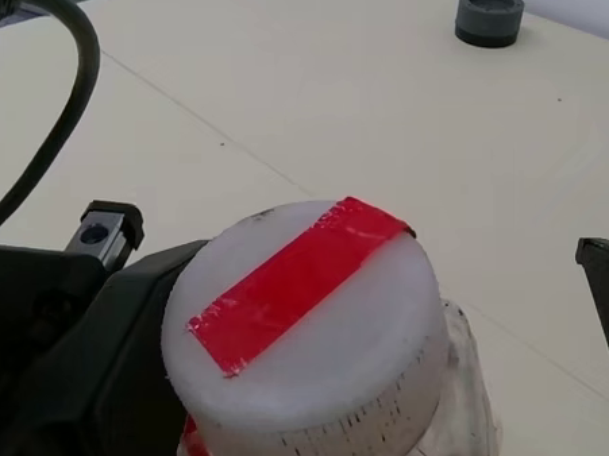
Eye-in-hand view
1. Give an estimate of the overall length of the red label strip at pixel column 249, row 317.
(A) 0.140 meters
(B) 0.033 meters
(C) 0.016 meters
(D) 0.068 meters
(B) 0.033 meters
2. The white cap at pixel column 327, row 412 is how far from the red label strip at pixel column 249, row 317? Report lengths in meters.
0.016 meters
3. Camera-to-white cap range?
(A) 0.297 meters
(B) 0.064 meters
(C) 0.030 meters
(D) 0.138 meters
(B) 0.064 meters
